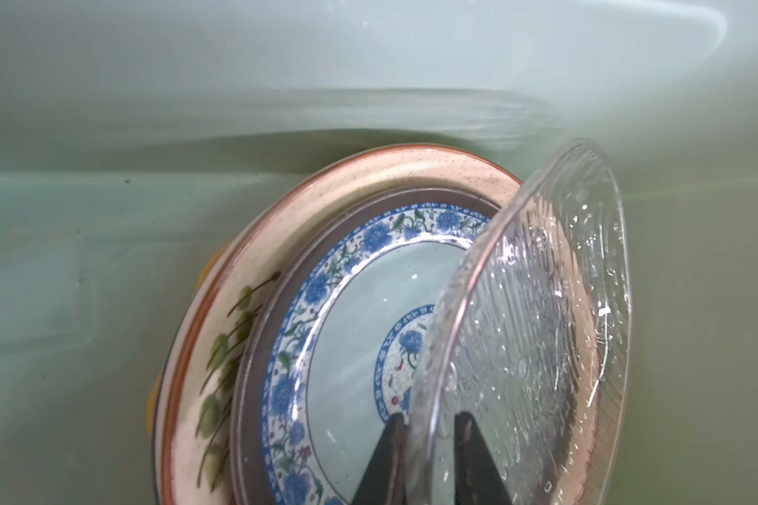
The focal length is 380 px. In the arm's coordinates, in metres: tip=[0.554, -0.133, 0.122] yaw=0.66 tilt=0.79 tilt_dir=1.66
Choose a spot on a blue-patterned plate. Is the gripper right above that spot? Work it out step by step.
Blue-patterned plate: at (330, 360)
Where the gripper would land: (354, 382)
Error right in the image ≈ -0.010 m
Error up in the image ≈ 0.008 m
Image right, in the arm's axes = (cos(yaw), sin(yaw)) = (cos(0.66), sin(0.66)) = (0.790, 0.613)
Image up, in the arm's axes = (-sin(yaw), cos(yaw)) = (-0.613, 0.790)
Move = error right * image right + error up * image up = -0.010 * (0.790, 0.613) + 0.008 * (-0.613, 0.790) = (-0.013, 0.000) m
Target = tip + move = (0.554, -0.133) + (-0.013, 0.000) = (0.541, -0.133) m
Distance to move = sqrt((-0.013)^2 + 0.000^2) = 0.013 m
Lined up (within 0.02 m)? 0.013 < 0.02, so yes
